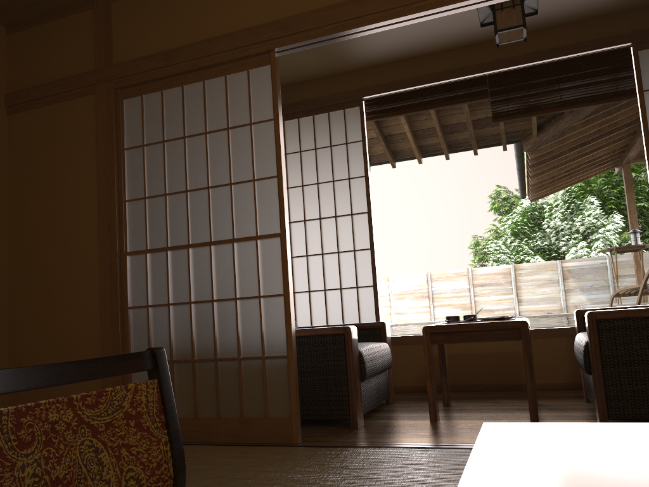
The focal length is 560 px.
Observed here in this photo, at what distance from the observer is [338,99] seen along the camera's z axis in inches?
177

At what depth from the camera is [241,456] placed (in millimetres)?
2466

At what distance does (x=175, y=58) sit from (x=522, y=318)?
2378mm

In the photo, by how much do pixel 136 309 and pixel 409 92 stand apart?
161 inches

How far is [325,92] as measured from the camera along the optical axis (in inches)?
179

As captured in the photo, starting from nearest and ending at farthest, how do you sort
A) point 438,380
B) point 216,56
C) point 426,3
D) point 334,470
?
point 334,470
point 426,3
point 216,56
point 438,380

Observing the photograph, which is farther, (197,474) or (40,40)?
(40,40)

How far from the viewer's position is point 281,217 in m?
2.76

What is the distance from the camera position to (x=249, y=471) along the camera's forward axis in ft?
7.26

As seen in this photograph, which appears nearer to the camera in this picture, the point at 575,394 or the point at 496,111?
the point at 575,394

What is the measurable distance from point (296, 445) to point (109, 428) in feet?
5.57

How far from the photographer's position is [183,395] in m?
5.87

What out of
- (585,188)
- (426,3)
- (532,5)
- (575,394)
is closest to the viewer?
(426,3)

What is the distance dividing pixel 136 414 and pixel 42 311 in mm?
2464

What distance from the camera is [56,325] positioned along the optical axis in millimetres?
3174

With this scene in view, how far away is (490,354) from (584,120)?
2.80 m

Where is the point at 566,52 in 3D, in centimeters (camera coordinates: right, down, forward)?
(169, -141, 392)

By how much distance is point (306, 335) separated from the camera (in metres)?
3.02

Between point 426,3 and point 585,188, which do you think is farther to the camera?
point 585,188

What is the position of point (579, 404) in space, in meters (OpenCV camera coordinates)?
(1.43, 0.84, 3.15)

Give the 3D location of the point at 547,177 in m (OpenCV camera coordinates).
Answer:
(2.92, -1.01, 7.36)

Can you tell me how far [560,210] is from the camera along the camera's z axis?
13714mm

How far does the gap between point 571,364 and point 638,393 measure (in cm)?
134
